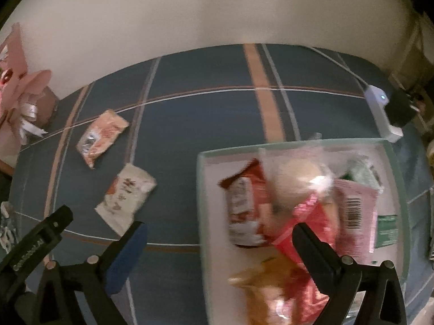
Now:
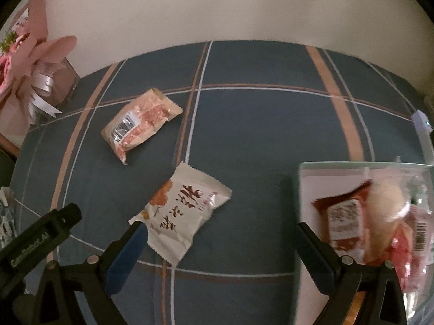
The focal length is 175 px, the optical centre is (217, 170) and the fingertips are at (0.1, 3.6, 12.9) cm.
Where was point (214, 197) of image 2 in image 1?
[145, 184]
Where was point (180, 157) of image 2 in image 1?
[127, 159]
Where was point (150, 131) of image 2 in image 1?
[108, 142]
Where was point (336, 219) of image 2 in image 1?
[233, 195]
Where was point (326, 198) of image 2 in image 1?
[226, 178]
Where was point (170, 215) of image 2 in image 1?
[118, 200]
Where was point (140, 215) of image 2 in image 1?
[102, 203]
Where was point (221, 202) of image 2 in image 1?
[150, 188]
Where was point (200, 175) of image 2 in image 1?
[137, 170]
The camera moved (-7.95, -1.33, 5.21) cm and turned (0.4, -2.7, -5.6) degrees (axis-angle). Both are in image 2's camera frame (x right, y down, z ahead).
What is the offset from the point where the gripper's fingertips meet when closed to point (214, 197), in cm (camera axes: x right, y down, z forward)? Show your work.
Same point in image 1: (145, 184)
Lens distortion: too large to triangulate
Estimated depth ≈ 15.0 cm
Right of the camera = (x - centre x) · depth / focal length = (214 - 217) · 15.0 / 175 = -0.3 cm
Down from the camera = (y - centre y) · depth / focal length = (197 - 170) · 15.0 / 175 = 2.3 cm
From the fingertips = (right, down, depth) - fingertips = (-0.3, 2.3, 15.0) - (0.1, 3.6, 12.9) = (-0.4, -1.3, 2.1) cm
Is that point where the fingertips would close? no
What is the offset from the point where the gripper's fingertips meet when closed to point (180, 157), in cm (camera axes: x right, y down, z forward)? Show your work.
Same point in image 1: (127, 159)
Lens distortion: too large to triangulate
Estimated depth ≈ 18.9 cm
Right of the camera ≈ -4.2 cm
Down from the camera ≈ -1.5 cm
From the fingertips = (right, down, depth) - fingertips = (-4.2, -1.5, 18.9) - (0.1, 3.6, 12.9) = (-4.3, -5.1, 6.0) cm
Is that point where the fingertips would close? no
